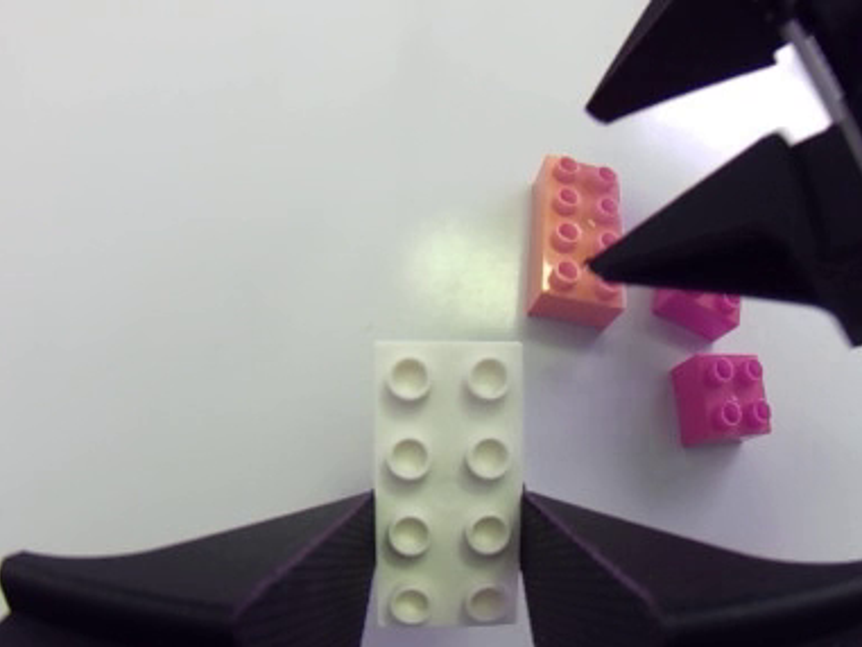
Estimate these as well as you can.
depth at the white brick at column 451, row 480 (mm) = 109
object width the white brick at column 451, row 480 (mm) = 32
